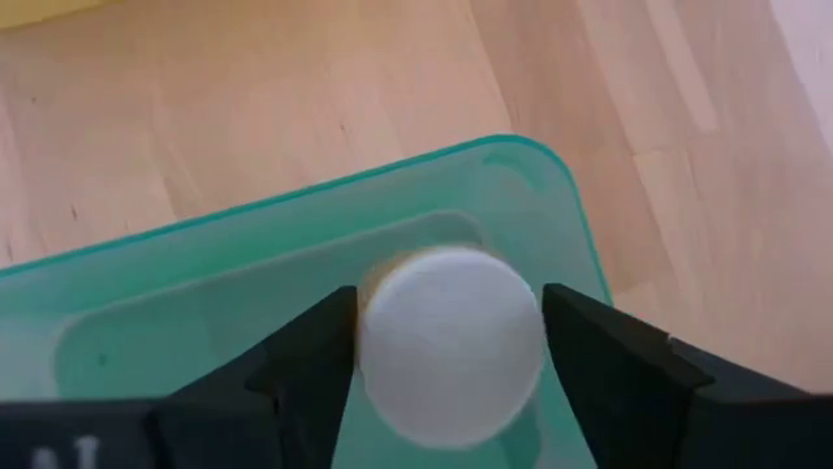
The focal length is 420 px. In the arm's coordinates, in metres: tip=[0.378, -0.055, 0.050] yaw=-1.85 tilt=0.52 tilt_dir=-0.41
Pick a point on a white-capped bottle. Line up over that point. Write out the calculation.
White-capped bottle: at (448, 341)
Spot straight below the gripper: (457, 306)
Offset right in the picture ≈ -0.005 m
Offset up in the picture ≈ -0.008 m
Picture right, in the arm's axes = (cos(yaw), sin(yaw)) = (cos(-1.85), sin(-1.85)) = (-0.276, -0.961)
Picture up, in the arm's axes = (-sin(yaw), cos(yaw)) = (0.961, -0.276)
Move = offset right × picture right + offset up × picture up = -0.005 × (-0.276, -0.961) + (-0.008) × (0.961, -0.276) = (-0.006, 0.007) m
Goal = tip + move = (0.378, -0.055) + (-0.006, 0.007) = (0.372, -0.048) m
Length of the move = √((-0.006)² + 0.007²) = 0.009 m
Lined up before the move (within 0.02 m)? 0.009 < 0.02, so yes
